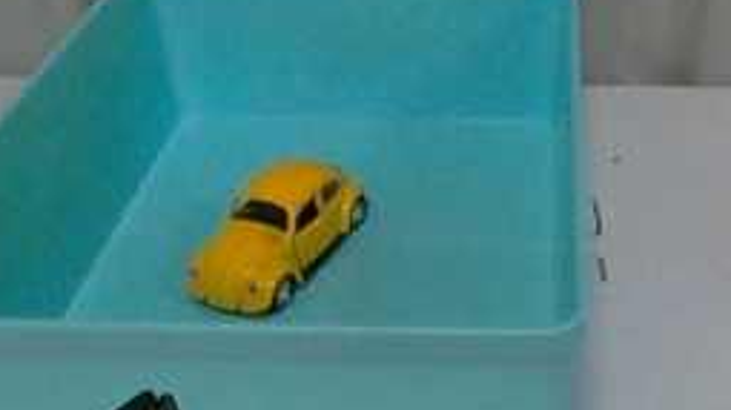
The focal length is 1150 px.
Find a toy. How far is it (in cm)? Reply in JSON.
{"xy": [299, 207], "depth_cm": 51.4}
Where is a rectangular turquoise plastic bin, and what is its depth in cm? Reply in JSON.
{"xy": [477, 293], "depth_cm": 52.4}
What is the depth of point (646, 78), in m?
0.687
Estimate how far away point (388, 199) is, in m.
0.592
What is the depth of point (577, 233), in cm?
38.3
